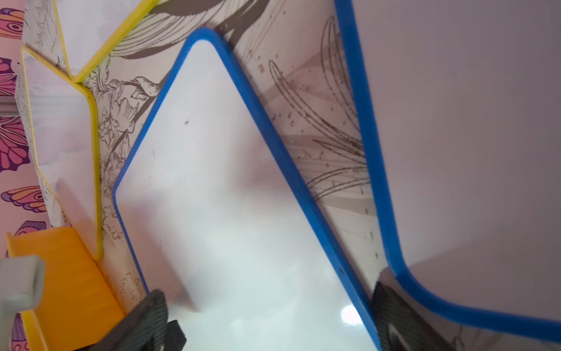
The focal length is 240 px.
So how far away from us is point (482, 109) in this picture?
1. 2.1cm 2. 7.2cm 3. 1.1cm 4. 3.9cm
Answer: 2
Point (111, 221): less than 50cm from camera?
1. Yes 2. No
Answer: 1
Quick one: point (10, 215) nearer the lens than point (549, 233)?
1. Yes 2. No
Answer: 2
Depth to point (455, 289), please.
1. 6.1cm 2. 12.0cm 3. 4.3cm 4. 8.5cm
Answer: 4
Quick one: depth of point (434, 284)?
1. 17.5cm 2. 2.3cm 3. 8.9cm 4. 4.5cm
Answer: 3
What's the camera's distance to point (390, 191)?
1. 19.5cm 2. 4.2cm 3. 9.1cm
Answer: 3
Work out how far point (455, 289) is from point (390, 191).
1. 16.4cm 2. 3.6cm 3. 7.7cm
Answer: 2
